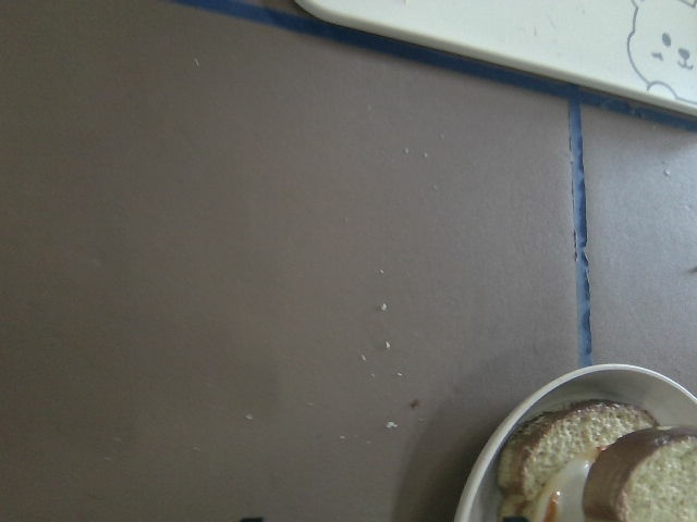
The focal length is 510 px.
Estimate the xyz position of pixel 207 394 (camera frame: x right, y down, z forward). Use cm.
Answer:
(-6.0, 5.5, 21.3)

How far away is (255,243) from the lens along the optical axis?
230 mm

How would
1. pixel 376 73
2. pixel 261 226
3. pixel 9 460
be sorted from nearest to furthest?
1. pixel 9 460
2. pixel 261 226
3. pixel 376 73

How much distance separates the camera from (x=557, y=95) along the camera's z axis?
31.0 cm

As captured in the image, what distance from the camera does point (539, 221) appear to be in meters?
0.291

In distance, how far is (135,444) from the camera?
20.1cm

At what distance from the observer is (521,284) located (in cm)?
27.9

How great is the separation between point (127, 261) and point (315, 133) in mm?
106

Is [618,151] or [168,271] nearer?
[168,271]

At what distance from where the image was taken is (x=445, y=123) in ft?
0.911

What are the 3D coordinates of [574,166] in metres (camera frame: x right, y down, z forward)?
(0.136, -0.059, 0.307)

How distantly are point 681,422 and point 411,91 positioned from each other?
0.769ft

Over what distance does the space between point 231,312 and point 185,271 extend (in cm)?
2.6

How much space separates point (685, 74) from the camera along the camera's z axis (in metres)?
0.354

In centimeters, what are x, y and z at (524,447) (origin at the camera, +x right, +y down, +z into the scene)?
(8.0, 8.4, 23.2)

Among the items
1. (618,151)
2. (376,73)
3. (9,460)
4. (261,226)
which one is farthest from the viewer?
(618,151)

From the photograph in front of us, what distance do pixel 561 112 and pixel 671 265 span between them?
12.2cm

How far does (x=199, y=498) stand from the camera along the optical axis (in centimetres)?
20.6

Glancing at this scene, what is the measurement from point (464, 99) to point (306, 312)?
15.1 cm

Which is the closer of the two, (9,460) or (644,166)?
(9,460)

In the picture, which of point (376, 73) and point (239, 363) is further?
point (376, 73)

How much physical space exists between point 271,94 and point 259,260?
8.2 cm

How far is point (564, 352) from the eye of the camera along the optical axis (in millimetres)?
283
